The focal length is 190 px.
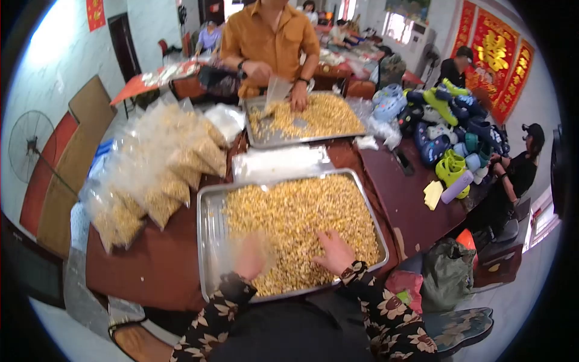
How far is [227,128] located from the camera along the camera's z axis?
0.869m

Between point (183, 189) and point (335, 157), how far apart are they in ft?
2.081

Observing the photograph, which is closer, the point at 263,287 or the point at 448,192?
the point at 263,287

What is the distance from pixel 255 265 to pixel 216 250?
0.229m

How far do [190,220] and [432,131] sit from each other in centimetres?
137.5

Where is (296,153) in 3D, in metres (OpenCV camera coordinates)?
(0.059, -0.076, 0.756)

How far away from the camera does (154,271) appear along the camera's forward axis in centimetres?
47.2

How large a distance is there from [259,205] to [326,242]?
236 millimetres

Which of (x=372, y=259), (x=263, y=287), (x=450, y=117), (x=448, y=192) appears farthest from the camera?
(x=450, y=117)

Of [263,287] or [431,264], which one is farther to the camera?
[431,264]

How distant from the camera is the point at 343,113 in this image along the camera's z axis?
0.842 metres

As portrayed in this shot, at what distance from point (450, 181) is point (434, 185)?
0.122 m

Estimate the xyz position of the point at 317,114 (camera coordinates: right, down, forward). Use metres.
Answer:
(0.185, -0.299, 0.917)

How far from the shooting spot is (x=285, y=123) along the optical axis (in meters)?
0.890

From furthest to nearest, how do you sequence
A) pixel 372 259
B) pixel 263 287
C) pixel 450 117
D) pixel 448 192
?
pixel 450 117 → pixel 448 192 → pixel 372 259 → pixel 263 287

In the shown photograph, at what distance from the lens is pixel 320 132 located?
0.852m

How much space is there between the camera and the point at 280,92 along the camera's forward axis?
0.879 meters

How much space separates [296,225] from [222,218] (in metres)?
0.260

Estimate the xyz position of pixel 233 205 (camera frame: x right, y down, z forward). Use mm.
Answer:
(-164, 113, 608)

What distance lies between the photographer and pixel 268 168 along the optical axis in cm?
69.0

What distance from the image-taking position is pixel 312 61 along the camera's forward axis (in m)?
0.901

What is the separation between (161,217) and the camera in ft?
1.800
